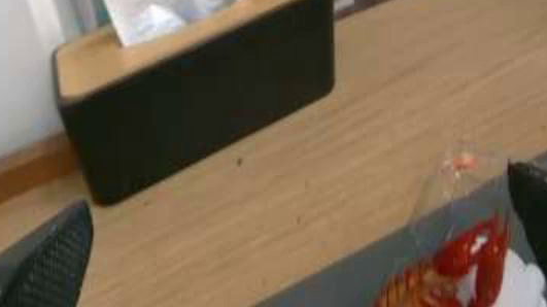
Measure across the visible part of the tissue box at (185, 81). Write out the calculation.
Actual size: about 23.1 cm
Edge pixels: (68, 132), (332, 19)
Apparent size = sqrt((332 - 68)^2 + (132 - 19)^2) = 287 px
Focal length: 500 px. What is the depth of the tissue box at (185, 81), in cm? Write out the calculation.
Depth = focal length * actual size / apparent size = 500 * 23.1 / 287 = 40.2 cm
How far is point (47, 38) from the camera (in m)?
0.411
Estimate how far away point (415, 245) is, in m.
0.329
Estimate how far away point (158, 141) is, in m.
0.408
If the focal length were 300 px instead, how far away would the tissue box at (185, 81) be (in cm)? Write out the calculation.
Depth = focal length * actual size / apparent size = 300 * 23.1 / 287 = 24.1 cm
